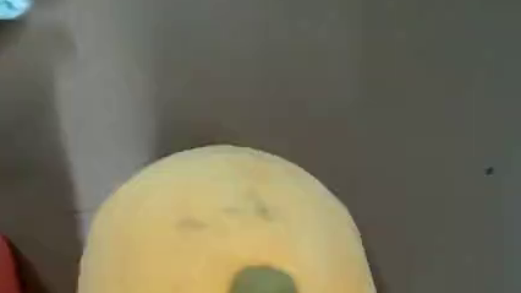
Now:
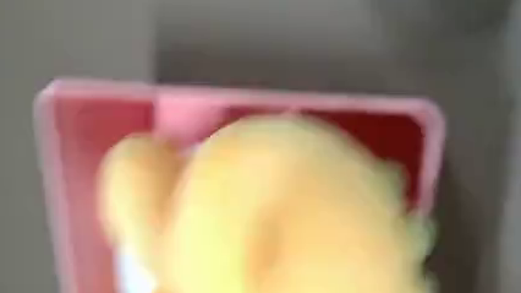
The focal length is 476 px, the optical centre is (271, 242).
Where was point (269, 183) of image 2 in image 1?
out of view
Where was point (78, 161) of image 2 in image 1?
out of view
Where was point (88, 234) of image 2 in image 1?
out of view
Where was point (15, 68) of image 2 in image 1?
out of view
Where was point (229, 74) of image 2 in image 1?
out of view
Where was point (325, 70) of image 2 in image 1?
out of view
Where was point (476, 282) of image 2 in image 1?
out of view
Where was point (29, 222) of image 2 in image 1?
out of view
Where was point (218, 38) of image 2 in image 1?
out of view
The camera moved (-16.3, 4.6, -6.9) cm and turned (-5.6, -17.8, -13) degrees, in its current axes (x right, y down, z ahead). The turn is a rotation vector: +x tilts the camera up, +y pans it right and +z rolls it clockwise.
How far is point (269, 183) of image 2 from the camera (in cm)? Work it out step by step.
In image 1: out of view, so can't triangulate
Estimated depth ≈ 21.2 cm
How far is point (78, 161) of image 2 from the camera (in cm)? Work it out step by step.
In image 1: out of view, so can't triangulate
Estimated depth ≈ 32.4 cm
